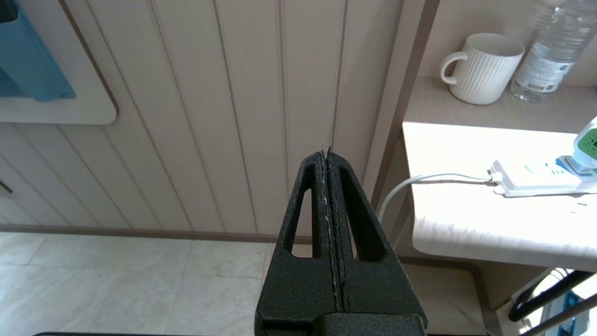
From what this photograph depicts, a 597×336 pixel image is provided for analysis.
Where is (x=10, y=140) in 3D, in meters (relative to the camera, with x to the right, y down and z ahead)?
(-0.800, -0.076, 0.857)

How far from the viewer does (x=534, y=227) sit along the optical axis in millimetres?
391

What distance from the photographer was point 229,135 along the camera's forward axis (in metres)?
0.80

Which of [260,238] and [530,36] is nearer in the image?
[530,36]

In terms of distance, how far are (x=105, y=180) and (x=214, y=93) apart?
0.51 meters

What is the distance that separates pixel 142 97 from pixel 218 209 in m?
0.44

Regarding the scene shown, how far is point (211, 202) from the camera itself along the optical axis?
1.00 m

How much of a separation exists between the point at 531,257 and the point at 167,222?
104.3 cm

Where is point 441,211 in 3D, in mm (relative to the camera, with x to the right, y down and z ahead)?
(188, 58, 409)

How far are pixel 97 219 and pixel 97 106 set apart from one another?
0.56m

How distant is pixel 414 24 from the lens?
432 mm

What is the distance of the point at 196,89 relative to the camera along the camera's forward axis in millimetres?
708

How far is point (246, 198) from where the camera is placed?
3.216 ft

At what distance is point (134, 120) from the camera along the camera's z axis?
0.78 m

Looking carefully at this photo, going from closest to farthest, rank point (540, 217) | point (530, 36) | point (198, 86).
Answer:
point (540, 217)
point (530, 36)
point (198, 86)

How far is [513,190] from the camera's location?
1.343 ft

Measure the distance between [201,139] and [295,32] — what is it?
0.38m

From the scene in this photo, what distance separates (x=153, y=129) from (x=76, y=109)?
0.585ft

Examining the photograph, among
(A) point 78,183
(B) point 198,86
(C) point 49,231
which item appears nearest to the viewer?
(B) point 198,86

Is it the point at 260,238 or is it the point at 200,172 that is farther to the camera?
the point at 260,238

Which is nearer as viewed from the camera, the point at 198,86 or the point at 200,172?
the point at 198,86

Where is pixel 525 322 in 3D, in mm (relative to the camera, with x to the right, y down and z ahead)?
(727, 494, 982)

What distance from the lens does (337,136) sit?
782 mm
